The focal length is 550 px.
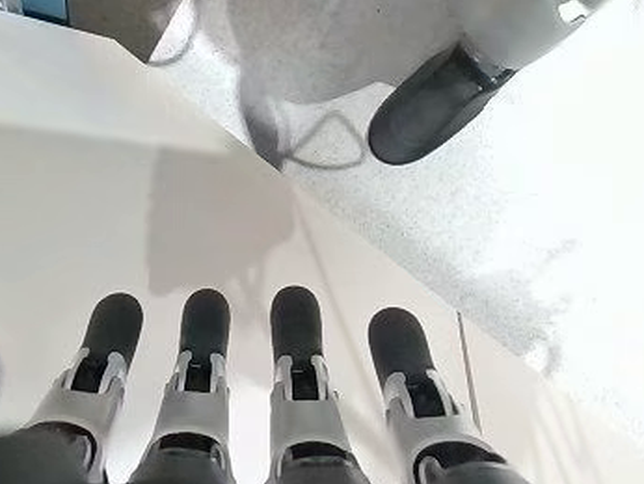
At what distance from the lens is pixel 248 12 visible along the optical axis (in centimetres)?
53.5

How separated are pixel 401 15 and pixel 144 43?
0.24 m

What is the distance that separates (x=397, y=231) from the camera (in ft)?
1.92

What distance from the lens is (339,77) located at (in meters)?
0.54

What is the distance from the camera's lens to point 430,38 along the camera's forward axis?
519 millimetres

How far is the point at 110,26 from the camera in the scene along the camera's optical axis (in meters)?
0.57

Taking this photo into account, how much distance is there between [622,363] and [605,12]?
1.014ft

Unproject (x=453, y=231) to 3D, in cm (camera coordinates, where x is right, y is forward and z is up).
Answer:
(12.3, 58.1, 0.7)

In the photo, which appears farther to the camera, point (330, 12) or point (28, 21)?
point (330, 12)

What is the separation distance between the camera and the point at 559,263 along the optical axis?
1.886 feet

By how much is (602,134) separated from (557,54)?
3.10 inches

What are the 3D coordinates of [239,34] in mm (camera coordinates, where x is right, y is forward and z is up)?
(-79, 542, 192)

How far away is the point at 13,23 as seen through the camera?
36.1 cm

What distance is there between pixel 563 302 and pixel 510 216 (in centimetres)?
9.6

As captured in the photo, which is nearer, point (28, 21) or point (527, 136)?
point (28, 21)

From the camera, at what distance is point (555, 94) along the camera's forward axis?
0.55m

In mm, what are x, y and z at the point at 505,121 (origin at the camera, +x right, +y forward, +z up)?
(158, 558, 103)

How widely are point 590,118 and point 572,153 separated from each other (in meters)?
0.03

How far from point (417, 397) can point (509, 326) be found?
0.51 m

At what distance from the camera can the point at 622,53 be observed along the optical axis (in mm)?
538
